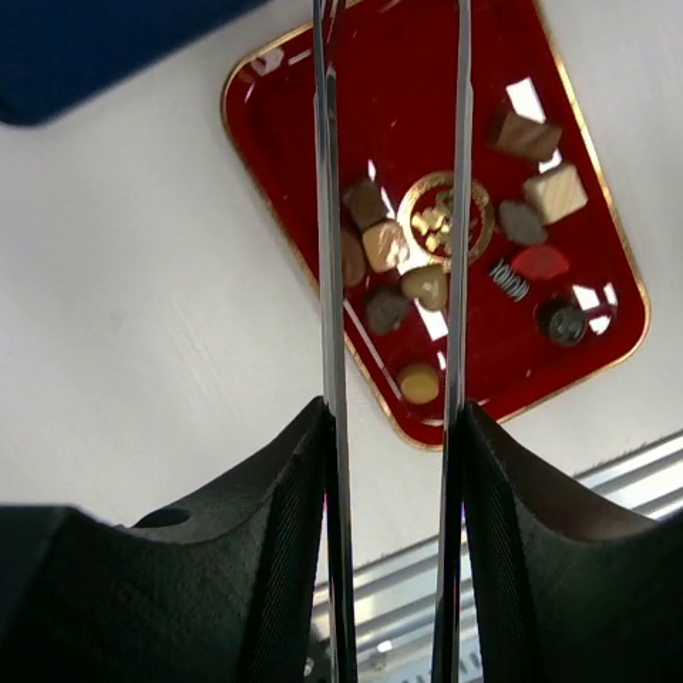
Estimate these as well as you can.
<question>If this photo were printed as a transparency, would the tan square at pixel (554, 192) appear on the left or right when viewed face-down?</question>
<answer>Left</answer>
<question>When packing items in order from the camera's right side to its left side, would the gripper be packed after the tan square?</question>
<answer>Yes</answer>
